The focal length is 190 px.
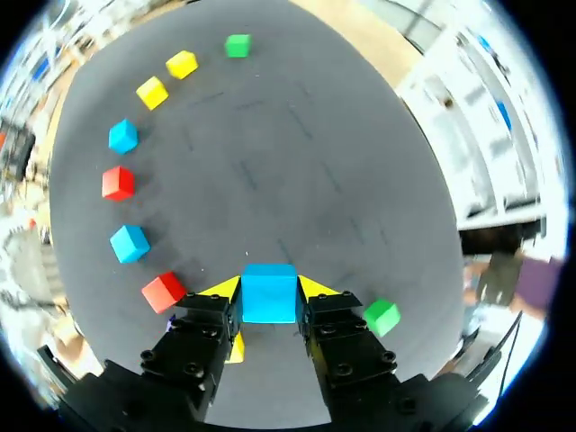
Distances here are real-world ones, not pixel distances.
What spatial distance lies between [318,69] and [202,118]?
18.6 centimetres

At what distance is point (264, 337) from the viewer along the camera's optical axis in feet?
0.571

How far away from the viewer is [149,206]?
18.2 centimetres

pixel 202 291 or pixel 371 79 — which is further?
pixel 371 79

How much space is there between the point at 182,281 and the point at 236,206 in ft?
0.329

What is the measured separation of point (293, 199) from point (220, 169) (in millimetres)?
84

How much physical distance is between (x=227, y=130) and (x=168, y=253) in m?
0.153

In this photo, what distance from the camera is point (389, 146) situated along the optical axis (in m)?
0.218

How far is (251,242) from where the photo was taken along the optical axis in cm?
18.7

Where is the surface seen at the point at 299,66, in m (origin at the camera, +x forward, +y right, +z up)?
(0.225, 0.035, 0.217)

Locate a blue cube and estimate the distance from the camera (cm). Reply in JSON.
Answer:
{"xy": [268, 289], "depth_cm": 9.4}

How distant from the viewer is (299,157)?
0.669 feet

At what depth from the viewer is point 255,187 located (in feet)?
0.640

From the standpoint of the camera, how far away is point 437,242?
0.208 meters

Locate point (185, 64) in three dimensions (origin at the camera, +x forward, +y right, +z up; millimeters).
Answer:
(190, -129, 209)

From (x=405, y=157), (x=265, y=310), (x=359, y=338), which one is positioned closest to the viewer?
(x=359, y=338)

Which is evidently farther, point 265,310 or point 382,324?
point 382,324

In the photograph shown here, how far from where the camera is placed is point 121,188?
0.157m

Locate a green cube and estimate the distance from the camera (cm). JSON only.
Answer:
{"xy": [381, 315], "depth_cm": 16.3}
